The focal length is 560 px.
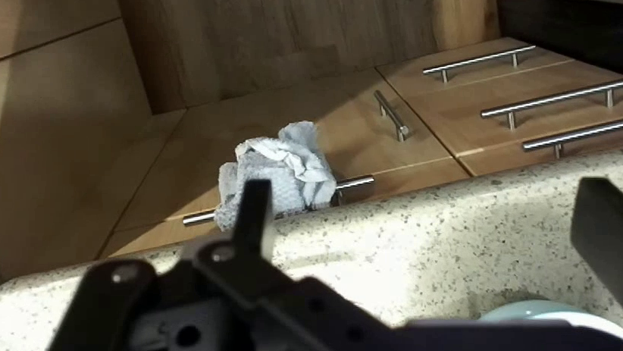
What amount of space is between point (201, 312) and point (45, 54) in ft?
2.53

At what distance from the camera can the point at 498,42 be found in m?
1.17

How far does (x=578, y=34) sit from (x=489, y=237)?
0.57 meters

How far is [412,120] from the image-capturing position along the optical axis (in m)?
0.81

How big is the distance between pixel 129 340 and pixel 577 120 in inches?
26.44

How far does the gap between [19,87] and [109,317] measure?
0.68 metres

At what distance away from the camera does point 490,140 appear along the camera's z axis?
66.4cm

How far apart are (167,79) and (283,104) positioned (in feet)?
1.21

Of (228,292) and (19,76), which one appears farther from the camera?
(19,76)

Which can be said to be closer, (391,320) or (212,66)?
(391,320)

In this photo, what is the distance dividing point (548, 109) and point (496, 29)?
0.66 metres

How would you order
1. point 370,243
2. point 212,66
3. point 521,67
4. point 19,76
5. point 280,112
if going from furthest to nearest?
point 212,66
point 280,112
point 521,67
point 19,76
point 370,243

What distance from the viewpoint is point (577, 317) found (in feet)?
1.50

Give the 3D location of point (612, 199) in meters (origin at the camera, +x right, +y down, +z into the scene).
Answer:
(0.077, 0.006, 0.141)

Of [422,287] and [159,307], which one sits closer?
[159,307]

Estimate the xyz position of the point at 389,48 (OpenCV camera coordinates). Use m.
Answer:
(0.186, -0.304, 1.316)

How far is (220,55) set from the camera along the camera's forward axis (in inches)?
51.24

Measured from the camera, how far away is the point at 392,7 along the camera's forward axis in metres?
1.28

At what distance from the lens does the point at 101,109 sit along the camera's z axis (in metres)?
0.95

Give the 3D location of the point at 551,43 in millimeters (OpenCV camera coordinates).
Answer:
(452, -249, 1029)

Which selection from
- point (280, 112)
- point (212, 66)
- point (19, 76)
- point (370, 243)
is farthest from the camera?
point (212, 66)

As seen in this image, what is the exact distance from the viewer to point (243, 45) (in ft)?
4.25

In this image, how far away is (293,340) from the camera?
0.291ft
